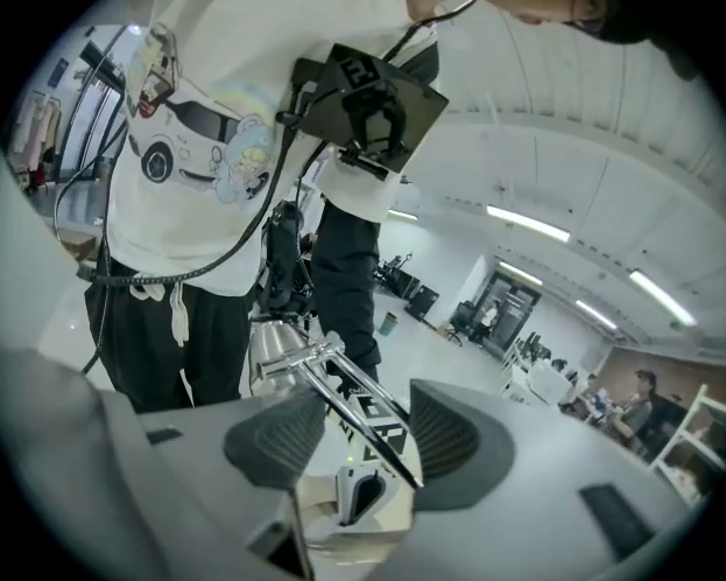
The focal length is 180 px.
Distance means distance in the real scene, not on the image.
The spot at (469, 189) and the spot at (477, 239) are 1.7m apart.
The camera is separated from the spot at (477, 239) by 3.8m.
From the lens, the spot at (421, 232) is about 4.7m away.
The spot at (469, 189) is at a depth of 2.6m.
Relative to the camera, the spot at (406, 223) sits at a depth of 5.0m.
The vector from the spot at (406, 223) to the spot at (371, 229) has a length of 5.2m.
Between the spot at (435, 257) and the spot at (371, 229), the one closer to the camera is the spot at (371, 229).
